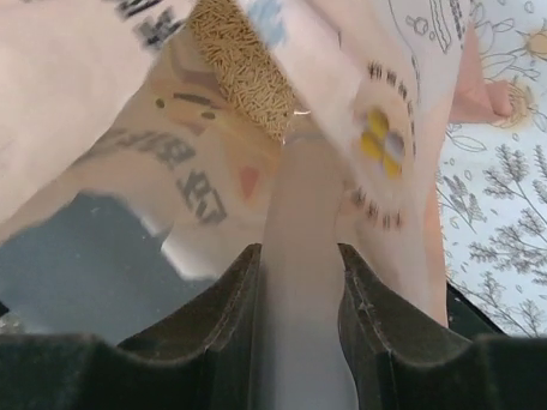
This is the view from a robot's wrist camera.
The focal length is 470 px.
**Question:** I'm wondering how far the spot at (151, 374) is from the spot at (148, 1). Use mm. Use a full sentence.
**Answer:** The 3D distance between the spot at (148, 1) and the spot at (151, 374) comes to 98 millimeters.

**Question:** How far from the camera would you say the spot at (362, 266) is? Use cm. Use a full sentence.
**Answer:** The depth of the spot at (362, 266) is 12 centimeters.

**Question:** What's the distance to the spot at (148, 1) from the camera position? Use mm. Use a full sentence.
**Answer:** The spot at (148, 1) lies at roughly 116 millimeters from the camera.

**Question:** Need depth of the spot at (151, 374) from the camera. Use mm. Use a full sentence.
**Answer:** The z-distance from the camera to the spot at (151, 374) is 45 millimeters.

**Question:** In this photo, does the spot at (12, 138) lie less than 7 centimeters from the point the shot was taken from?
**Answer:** no

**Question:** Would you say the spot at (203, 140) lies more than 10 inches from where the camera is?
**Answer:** no

